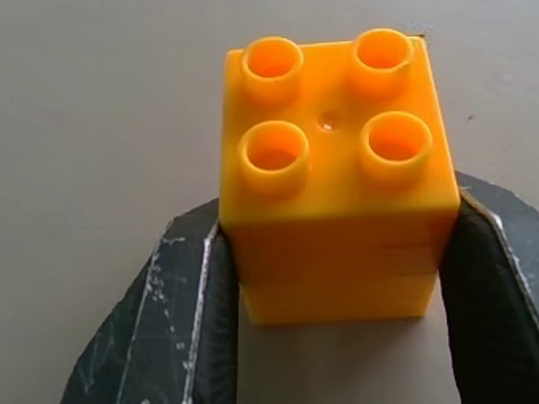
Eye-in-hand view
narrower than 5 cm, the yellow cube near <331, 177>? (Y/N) Y.
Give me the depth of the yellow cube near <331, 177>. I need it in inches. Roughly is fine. 3 in.
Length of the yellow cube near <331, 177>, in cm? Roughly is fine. 4 cm.
